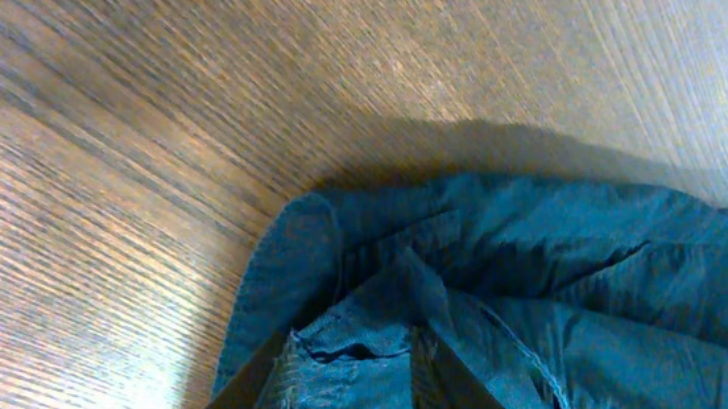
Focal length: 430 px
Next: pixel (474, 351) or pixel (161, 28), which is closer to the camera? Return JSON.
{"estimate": "pixel (161, 28)"}

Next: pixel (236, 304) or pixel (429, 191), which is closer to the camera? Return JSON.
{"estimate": "pixel (236, 304)"}

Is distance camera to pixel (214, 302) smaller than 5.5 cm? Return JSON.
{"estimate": false}

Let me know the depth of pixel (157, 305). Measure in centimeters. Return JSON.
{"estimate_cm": 12.7}

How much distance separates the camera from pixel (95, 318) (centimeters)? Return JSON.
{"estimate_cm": 12.0}

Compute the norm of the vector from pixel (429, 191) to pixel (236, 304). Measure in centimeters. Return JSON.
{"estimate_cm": 8.0}

